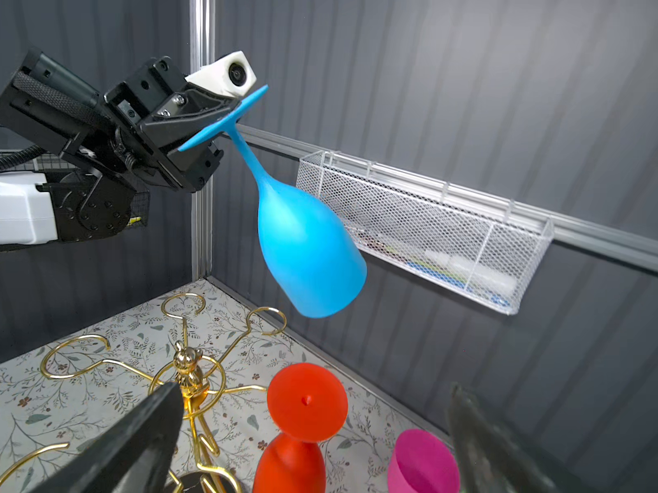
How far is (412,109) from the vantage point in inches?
19.47

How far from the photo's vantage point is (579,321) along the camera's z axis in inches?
17.81

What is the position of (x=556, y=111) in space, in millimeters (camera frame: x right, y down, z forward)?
(317, -178, 400)

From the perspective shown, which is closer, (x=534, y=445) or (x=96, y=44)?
(x=534, y=445)

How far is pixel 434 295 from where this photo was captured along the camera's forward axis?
56.4 centimetres

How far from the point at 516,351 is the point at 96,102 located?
682 millimetres

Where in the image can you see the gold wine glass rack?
[188,371]

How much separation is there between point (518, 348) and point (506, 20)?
0.489 meters

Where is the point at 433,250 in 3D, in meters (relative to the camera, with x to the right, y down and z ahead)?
(0.167, 0.006, 0.459)

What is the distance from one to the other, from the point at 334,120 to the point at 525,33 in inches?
12.74

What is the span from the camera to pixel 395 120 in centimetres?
51.4

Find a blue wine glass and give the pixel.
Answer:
(307, 256)

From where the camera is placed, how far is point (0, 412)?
46.0 cm

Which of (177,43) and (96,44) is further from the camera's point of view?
(177,43)

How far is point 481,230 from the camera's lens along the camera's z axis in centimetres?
37.2

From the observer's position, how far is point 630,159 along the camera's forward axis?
0.378m

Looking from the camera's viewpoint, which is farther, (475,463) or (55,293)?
(55,293)

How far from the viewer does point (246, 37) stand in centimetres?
64.3

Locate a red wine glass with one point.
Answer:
(306, 403)

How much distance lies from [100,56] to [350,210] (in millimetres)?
600
